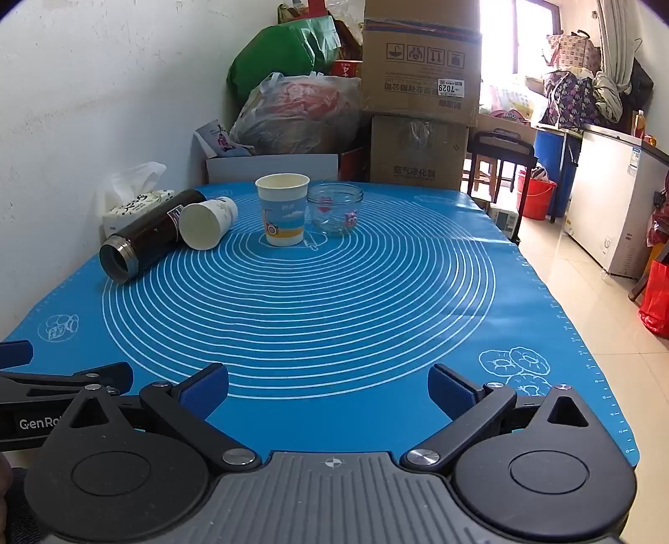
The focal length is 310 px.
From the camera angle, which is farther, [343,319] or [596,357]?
[596,357]

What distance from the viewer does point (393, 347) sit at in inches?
9.96

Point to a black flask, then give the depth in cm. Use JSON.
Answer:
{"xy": [146, 239], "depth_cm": 34.0}

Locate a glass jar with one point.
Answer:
(335, 208)

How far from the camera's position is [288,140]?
712mm

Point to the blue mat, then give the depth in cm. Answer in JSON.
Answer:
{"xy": [335, 301], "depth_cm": 30.7}

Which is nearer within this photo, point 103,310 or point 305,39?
point 103,310

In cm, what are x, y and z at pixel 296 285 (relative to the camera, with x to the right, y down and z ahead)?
(-4.1, -0.8, 33.1)

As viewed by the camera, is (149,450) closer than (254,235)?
Yes

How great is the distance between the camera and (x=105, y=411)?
6.2cm

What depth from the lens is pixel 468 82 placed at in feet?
1.663

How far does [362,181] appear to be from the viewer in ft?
2.659

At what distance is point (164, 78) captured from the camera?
19.93 inches

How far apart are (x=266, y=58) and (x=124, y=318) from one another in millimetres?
820

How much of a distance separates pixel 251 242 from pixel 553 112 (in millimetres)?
2349

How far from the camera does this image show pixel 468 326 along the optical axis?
0.273 metres

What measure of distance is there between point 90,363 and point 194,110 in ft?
2.342

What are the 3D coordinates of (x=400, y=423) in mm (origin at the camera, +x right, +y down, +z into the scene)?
(44, 86, 192)

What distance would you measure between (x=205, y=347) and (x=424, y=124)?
0.690 m

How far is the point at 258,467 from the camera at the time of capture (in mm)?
55
